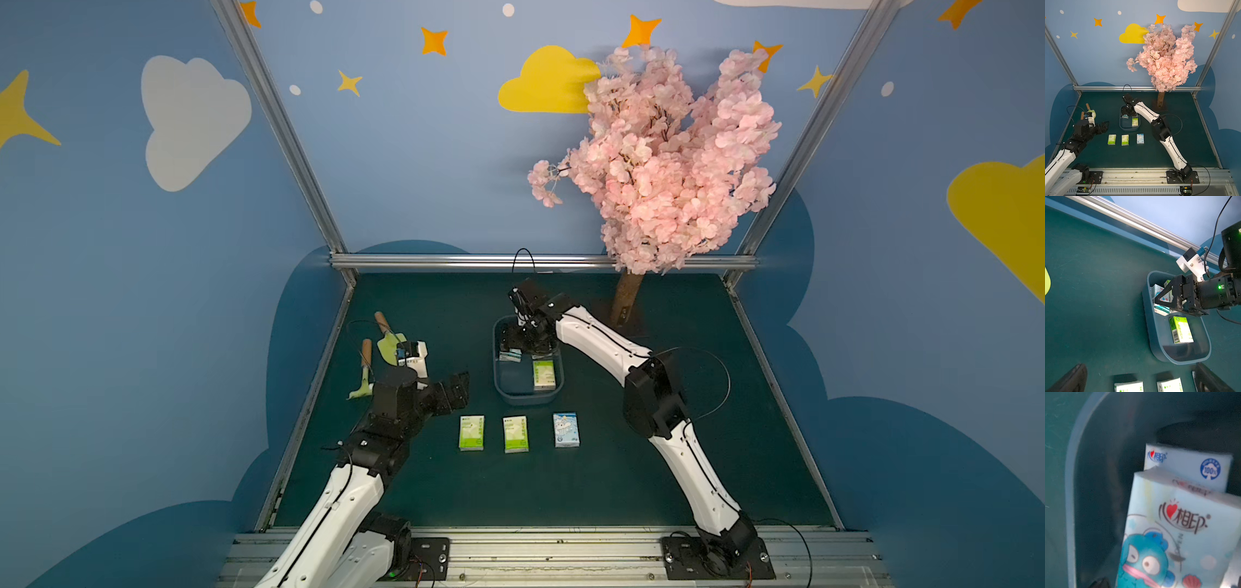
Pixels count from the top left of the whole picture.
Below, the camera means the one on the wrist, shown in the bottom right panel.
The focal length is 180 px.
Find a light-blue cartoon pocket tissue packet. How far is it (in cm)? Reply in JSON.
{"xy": [1180, 548], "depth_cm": 7.8}
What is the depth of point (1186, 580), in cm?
8.1
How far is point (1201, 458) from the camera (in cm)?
8.8
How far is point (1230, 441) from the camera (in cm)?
11.3
